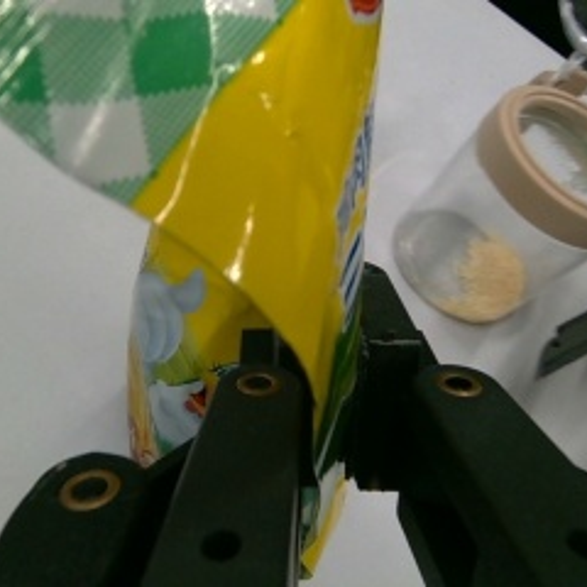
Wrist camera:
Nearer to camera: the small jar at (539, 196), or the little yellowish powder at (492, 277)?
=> the small jar
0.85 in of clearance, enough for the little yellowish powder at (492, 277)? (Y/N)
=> N
